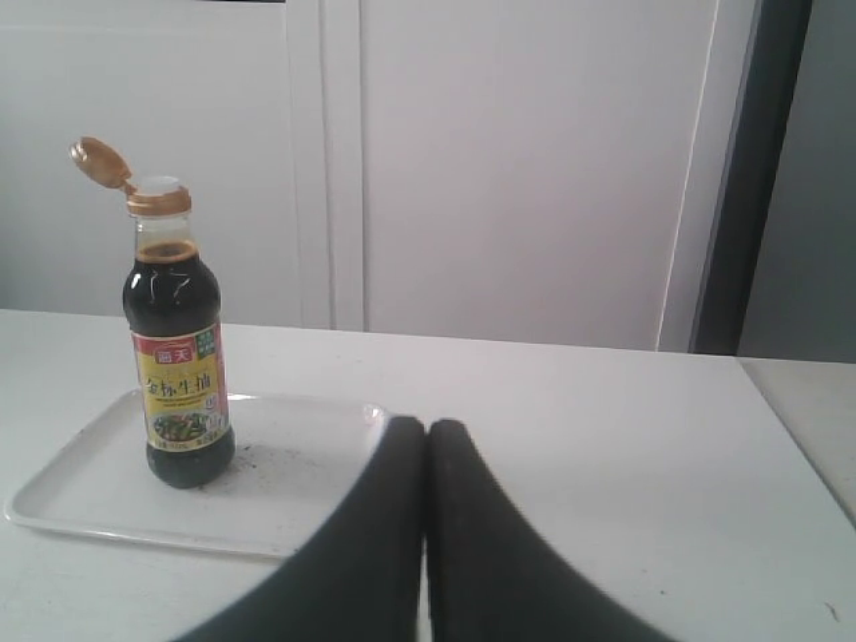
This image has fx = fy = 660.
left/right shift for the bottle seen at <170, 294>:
Left: 174 mm
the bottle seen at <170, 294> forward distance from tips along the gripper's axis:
334 mm
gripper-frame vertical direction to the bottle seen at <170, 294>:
Down
